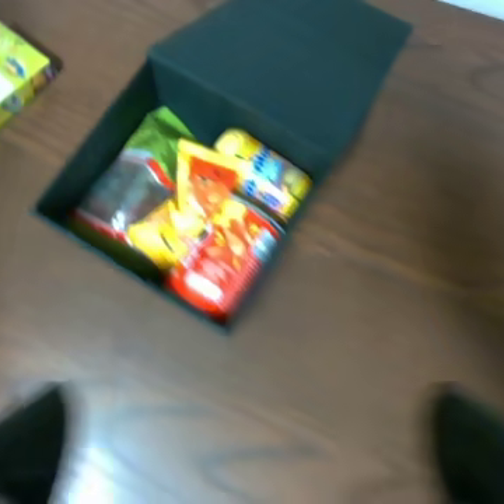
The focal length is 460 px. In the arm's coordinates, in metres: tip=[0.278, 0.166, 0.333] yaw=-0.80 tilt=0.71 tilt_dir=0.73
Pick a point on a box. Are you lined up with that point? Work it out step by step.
Box: at (273, 69)
Where the gripper would land if it went straight down: (232, 388)
Gap right in the picture: about 0.036 m
Gap up in the picture: about 0.307 m
Picture right, in the arm's axes = (cos(yaw), sin(yaw)) = (cos(-0.80), sin(-0.80)) = (0.697, -0.717)
Picture up, in the arm's axes = (-sin(yaw), cos(yaw)) = (0.717, 0.697)
Move = gap right * picture right + gap up * picture up = 0.036 * (0.697, -0.717) + 0.307 * (0.717, 0.697) = (0.245, 0.188) m
Target = tip + move = (0.278, 0.166) + (0.245, 0.188) = (0.523, 0.354) m
Distance to move = sqrt(0.245^2 + 0.188^2) = 0.309 m
Lined up (within 0.02 m)? 0.309 >= 0.02, so no
